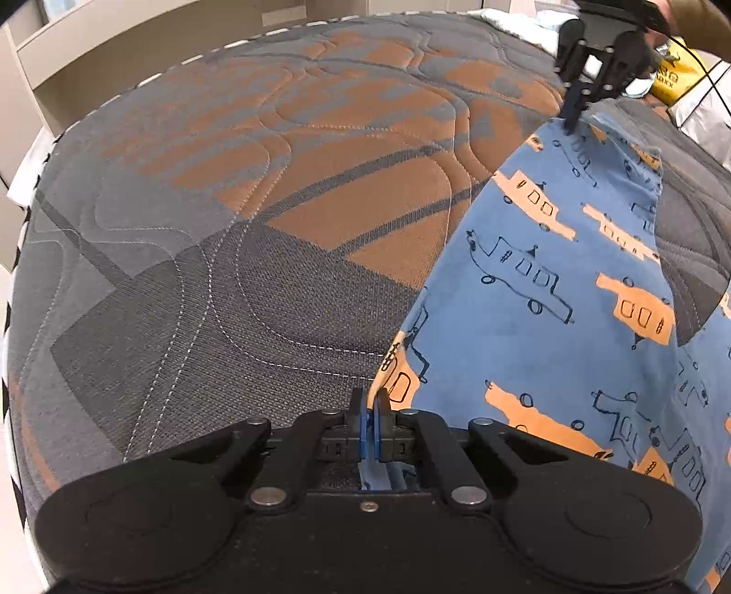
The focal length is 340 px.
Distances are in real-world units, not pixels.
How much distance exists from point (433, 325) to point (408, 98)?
0.349 metres

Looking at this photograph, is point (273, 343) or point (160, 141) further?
point (160, 141)

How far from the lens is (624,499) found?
46mm

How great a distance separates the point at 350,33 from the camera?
1.884 feet

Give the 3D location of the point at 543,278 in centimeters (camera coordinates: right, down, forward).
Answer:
(11.3, -2.5, 20.4)

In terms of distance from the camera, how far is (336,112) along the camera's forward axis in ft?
1.150

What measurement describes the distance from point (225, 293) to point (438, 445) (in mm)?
193

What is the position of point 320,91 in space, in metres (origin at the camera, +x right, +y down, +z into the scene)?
(-0.073, -0.308, 0.387)

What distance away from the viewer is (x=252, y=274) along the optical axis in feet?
0.757

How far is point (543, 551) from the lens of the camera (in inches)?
1.54

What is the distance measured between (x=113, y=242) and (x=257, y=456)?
11.95 inches

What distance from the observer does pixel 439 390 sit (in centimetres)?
16.8

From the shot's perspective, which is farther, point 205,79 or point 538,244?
point 205,79

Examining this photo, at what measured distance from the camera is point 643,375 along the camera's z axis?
0.168 metres

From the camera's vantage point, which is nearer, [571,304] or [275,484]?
[275,484]

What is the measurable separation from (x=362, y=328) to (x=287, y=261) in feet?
0.253

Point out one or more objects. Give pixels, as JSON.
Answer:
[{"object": "yellow bag", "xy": [672, 77]}]

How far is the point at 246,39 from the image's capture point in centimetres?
59.5
